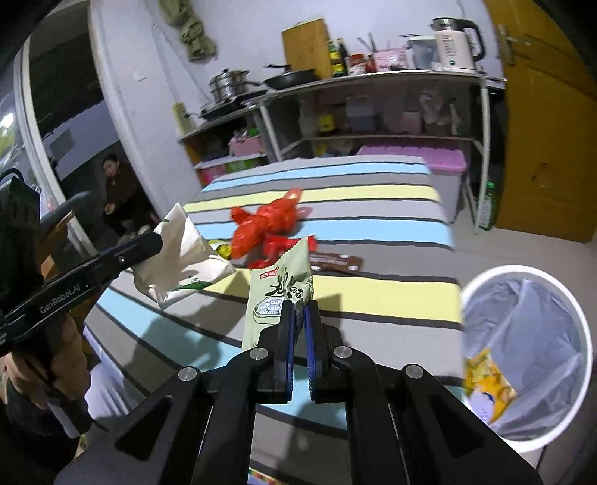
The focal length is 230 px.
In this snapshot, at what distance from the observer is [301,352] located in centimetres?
18.3

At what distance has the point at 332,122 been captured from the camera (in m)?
1.13

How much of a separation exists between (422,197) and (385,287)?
0.18 metres

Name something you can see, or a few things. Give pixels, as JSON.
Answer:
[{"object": "pale green snack packet", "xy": [278, 295]}, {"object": "yellow wrapper", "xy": [489, 384]}, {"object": "white trash bin", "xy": [528, 354]}]

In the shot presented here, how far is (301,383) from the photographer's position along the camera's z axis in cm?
16.1

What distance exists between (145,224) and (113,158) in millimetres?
704

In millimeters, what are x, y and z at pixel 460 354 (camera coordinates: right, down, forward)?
(132, 84, 136)

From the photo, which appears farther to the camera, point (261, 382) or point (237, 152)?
point (237, 152)

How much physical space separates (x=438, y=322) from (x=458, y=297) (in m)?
0.04

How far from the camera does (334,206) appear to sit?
1.145ft

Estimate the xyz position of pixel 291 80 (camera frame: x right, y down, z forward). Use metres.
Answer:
(-0.026, -0.844, 0.914)

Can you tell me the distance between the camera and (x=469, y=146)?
85.8cm

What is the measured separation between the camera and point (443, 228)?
24.7 cm

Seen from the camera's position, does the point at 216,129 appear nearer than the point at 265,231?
No

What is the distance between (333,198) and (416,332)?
258 mm

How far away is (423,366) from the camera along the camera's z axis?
0.14 m

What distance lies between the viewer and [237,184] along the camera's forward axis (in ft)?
1.82

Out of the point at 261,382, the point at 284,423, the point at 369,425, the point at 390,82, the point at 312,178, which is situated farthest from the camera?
the point at 390,82
